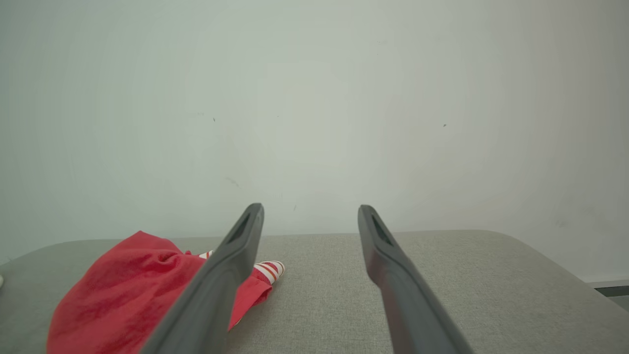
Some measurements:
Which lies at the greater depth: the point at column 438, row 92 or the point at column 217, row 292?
point at column 438, row 92
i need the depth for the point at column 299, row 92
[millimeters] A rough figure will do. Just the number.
562
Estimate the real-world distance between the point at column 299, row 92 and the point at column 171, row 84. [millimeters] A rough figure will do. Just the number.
312
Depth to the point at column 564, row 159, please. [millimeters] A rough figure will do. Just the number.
556
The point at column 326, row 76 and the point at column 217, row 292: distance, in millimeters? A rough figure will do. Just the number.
548
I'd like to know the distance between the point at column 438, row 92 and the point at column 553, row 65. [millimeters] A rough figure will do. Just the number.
254
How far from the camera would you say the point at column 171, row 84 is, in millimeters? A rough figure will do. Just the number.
577
